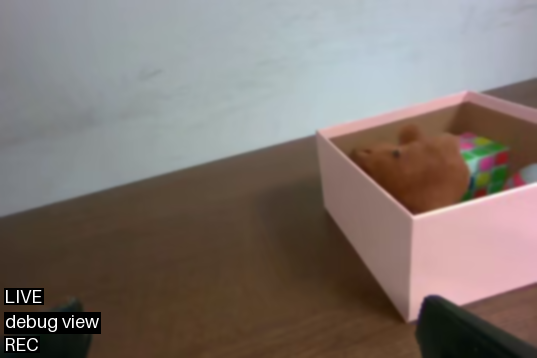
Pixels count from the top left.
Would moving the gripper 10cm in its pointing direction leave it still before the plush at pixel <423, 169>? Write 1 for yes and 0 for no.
1

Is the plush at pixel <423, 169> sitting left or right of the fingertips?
right

